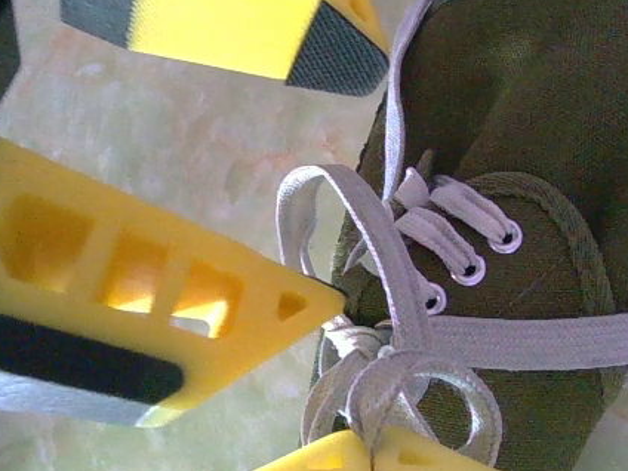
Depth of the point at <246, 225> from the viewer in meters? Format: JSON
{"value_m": 0.263}
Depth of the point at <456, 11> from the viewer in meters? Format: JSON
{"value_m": 0.166}
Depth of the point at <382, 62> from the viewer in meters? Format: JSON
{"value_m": 0.130}
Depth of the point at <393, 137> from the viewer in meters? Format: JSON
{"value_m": 0.169}
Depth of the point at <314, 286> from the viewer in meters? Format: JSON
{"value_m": 0.096}
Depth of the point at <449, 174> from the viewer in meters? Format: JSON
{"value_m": 0.152}
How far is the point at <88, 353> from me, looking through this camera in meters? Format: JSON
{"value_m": 0.072}
